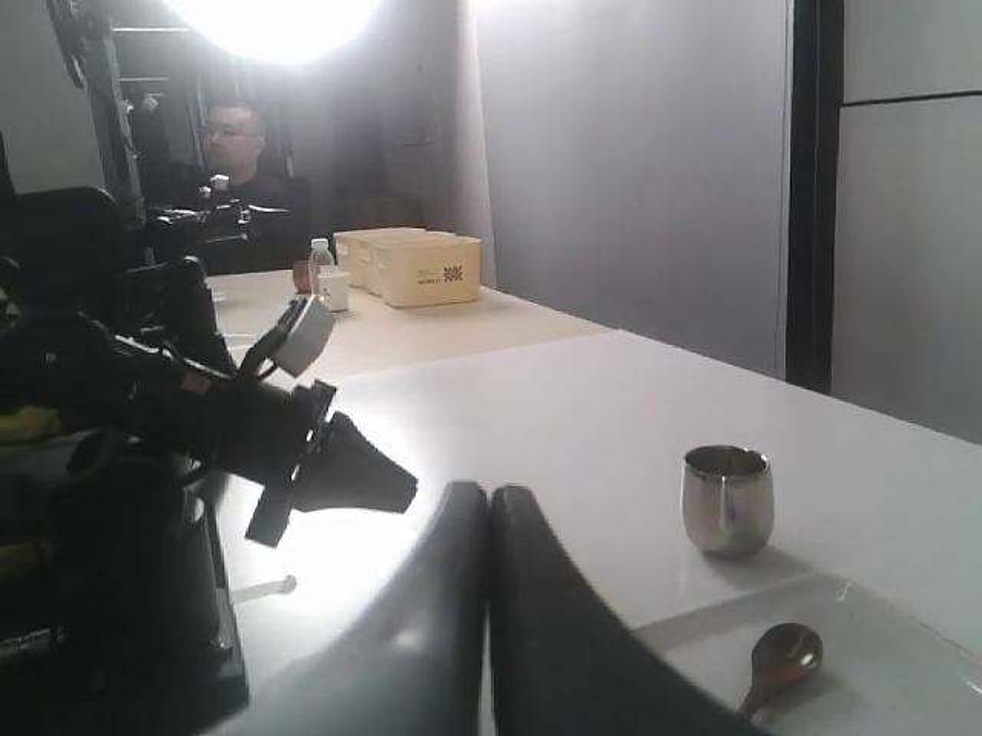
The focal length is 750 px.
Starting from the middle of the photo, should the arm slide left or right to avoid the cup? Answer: Left.
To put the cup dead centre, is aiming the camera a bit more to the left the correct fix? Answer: No.
